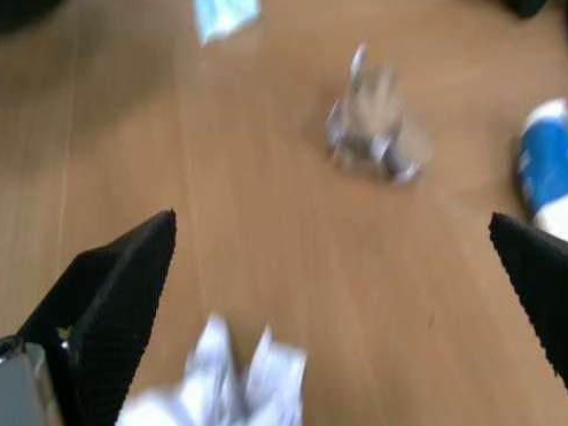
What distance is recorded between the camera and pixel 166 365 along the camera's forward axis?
0.356 metres

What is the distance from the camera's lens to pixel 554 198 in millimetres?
388

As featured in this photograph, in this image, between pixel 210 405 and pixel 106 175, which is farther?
pixel 106 175

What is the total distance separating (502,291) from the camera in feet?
1.285

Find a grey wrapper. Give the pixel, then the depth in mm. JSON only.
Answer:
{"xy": [373, 121], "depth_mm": 404}

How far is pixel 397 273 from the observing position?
1.318ft

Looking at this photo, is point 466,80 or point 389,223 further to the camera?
point 466,80

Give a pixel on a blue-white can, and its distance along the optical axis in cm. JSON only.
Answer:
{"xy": [567, 175], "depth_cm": 39.7}

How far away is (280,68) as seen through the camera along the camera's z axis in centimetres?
55.5

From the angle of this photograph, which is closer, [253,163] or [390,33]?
[253,163]

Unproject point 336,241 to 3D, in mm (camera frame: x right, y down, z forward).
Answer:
(61, 24, 419)

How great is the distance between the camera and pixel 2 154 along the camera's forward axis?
0.476m

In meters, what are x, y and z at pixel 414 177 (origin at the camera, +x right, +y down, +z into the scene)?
(0.166, -0.034, 0.462)

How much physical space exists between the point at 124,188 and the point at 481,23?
594 mm

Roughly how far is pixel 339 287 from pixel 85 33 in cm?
50.0

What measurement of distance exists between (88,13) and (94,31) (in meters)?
0.042

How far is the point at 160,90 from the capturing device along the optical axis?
532 millimetres

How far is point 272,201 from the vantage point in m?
0.445

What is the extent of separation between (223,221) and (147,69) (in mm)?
244
